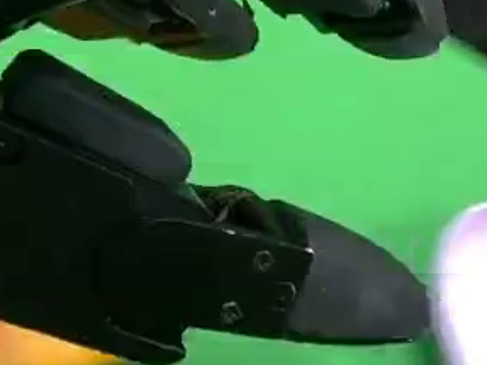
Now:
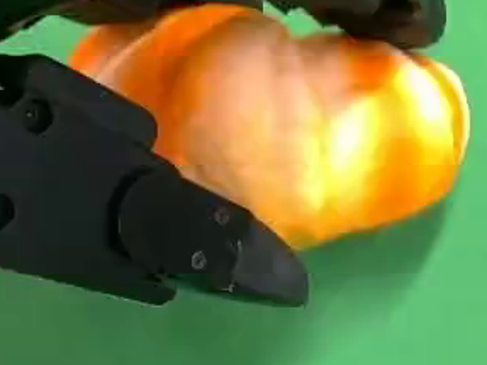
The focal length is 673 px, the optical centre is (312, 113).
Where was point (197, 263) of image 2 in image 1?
on the gripper
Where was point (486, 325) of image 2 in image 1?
out of view
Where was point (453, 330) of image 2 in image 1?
out of view
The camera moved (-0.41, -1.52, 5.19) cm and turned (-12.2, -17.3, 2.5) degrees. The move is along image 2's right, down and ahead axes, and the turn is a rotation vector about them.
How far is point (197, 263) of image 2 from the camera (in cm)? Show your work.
Match in image 1: it moves with the camera, so can't triangulate
Depth ≈ 10.3 cm
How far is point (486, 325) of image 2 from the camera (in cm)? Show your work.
Match in image 1: out of view, so can't triangulate
Depth ≈ 17.9 cm
